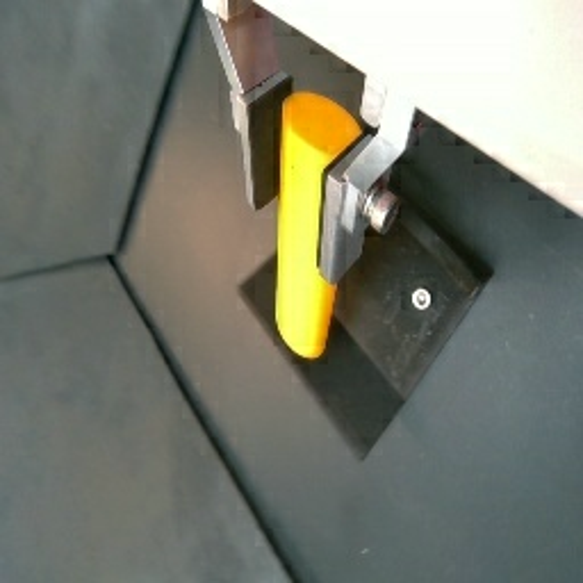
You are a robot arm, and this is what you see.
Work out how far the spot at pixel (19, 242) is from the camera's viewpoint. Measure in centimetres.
37.9 cm

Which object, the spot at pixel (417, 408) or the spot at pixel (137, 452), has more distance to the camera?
The spot at pixel (137, 452)

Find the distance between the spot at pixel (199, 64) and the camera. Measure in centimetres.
31.2 cm

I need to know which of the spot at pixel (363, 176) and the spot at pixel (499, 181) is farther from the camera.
The spot at pixel (499, 181)

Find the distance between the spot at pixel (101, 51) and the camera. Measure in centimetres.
31.2 cm

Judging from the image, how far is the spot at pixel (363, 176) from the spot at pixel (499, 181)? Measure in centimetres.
13.3 cm

